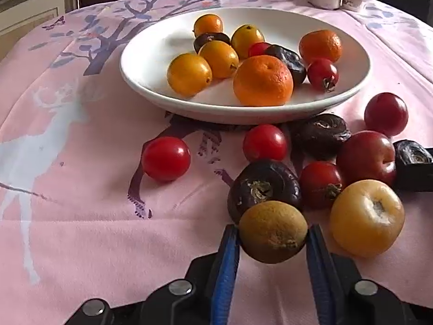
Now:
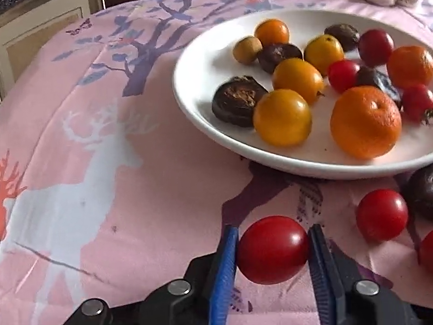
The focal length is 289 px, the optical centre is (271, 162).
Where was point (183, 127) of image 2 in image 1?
[126, 94]
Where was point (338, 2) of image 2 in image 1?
[285, 5]
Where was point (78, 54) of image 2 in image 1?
[51, 45]
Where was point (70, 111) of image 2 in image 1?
[40, 86]
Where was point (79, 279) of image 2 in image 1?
[30, 199]
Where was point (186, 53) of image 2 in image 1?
[134, 39]
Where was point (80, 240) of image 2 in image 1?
[35, 172]
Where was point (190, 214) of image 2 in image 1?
[119, 152]
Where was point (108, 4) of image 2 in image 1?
[82, 5]
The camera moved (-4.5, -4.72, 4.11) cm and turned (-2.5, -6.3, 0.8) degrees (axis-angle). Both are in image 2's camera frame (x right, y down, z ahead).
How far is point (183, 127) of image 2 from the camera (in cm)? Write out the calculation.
In image 1: (126, 94)
Lens distortion: too large to triangulate
Estimated depth ≈ 22.3 cm
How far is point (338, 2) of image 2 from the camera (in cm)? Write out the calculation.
In image 1: (285, 5)
Lens distortion: too large to triangulate
Estimated depth ≈ 45.8 cm
